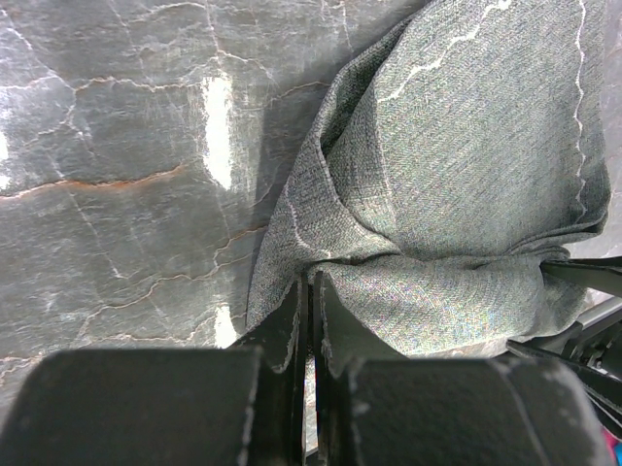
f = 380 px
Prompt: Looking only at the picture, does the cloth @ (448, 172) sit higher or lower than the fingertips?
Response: higher

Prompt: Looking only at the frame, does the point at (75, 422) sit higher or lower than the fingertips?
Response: lower

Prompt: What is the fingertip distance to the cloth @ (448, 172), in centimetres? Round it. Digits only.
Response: 9

